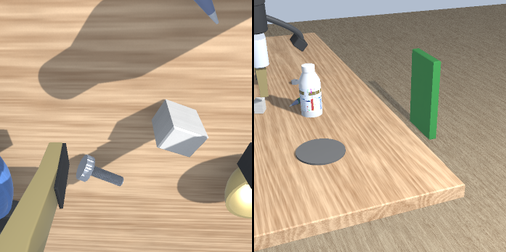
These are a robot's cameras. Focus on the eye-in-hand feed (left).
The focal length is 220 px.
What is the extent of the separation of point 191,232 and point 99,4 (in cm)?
31.1

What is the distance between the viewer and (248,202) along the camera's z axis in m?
0.236

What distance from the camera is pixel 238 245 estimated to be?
350 mm

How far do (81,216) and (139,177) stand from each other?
0.113 meters

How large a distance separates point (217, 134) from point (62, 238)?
277mm

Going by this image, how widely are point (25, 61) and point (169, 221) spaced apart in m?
0.261

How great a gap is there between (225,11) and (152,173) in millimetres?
153

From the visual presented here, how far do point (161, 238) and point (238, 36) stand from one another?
11.57 inches

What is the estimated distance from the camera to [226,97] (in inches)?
6.69

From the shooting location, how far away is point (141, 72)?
15.3 cm

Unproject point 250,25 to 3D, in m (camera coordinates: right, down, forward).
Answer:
(0.073, -0.059, 0.137)

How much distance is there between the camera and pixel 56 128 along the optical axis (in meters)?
0.184

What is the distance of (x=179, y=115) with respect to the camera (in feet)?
0.517

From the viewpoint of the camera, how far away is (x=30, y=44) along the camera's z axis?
136 mm

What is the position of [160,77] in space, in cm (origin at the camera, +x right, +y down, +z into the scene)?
(2.4, -3.4, 15.6)

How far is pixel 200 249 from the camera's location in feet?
1.183

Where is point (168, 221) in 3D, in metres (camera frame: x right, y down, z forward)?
(0.055, 0.127, 0.298)

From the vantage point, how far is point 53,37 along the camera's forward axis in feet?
0.441
